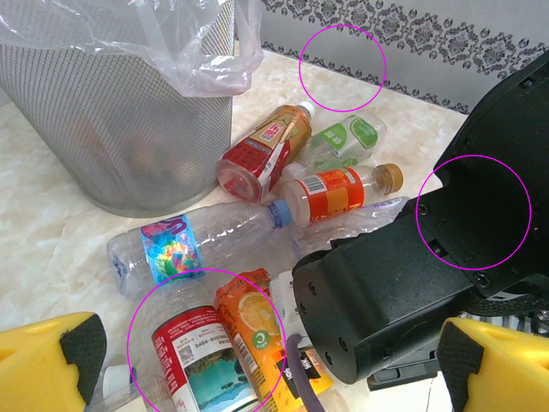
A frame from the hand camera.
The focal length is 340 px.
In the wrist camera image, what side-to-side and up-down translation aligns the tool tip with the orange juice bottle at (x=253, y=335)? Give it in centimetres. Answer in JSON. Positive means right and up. {"right_cm": -1.5, "up_cm": -15.2}
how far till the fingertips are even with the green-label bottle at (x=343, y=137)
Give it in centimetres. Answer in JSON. {"result_cm": 37.2}
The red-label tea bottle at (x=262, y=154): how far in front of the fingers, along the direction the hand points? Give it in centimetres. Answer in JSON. {"result_cm": 32.4}
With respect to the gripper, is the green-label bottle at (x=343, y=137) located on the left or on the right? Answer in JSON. {"result": "right"}
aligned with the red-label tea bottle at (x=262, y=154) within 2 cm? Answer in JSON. {"result": false}
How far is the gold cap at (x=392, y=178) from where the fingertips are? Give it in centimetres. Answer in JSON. {"result_cm": 37.9}
